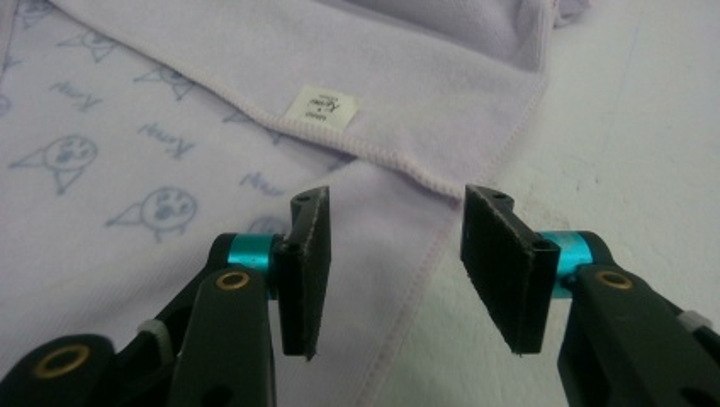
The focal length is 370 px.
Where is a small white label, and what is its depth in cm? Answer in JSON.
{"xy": [320, 107], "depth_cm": 16.6}
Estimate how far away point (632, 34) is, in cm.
21.4
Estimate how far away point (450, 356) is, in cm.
11.4
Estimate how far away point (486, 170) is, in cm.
14.3
